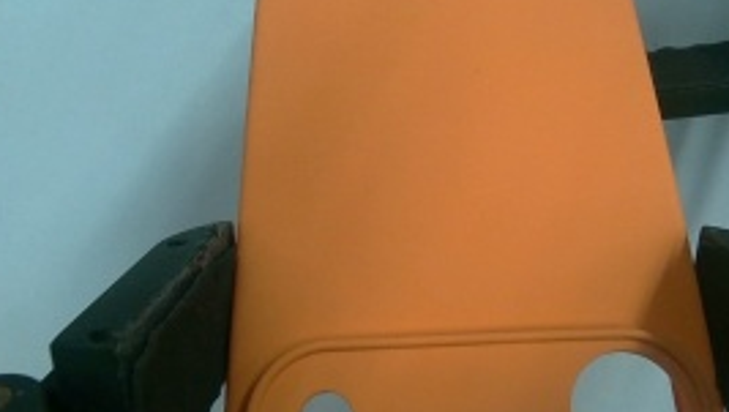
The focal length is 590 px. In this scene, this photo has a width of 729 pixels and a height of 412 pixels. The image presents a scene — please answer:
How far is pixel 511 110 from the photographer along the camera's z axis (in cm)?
9.4

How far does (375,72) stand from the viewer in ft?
0.322

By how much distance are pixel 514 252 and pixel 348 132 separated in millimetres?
32

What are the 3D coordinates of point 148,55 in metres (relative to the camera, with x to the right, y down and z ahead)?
(-0.083, -0.058, 0.238)

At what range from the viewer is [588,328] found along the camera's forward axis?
0.080 metres

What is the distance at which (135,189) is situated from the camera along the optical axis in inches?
8.49

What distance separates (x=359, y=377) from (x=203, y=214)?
0.145 meters

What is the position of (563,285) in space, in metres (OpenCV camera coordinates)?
(0.029, 0.011, 0.082)

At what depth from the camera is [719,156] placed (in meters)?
0.220

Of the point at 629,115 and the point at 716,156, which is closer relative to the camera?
the point at 629,115

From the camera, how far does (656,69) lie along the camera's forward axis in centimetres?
15.2

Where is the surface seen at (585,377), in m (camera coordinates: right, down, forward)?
(0.073, 0.057, 0.189)

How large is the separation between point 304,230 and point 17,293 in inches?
6.12

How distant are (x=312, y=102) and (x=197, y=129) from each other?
0.139 m

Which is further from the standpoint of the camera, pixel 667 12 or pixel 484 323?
pixel 667 12

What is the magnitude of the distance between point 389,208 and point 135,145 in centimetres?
16.1

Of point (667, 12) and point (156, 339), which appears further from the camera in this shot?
point (667, 12)

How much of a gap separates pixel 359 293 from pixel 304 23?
4.8 cm

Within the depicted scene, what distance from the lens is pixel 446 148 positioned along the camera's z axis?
9.2 cm

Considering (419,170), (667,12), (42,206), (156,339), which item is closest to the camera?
(156,339)

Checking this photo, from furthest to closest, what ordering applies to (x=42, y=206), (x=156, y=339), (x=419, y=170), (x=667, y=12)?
(x=667, y=12) > (x=42, y=206) > (x=419, y=170) > (x=156, y=339)

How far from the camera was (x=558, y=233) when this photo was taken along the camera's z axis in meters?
0.085

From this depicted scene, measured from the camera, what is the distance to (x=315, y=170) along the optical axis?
0.302ft
